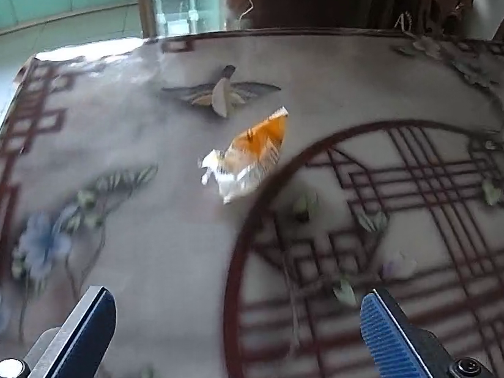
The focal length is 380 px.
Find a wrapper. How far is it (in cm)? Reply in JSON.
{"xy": [247, 154], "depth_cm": 31.2}
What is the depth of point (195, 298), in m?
0.266
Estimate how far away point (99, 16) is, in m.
2.147
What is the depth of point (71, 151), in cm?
35.7
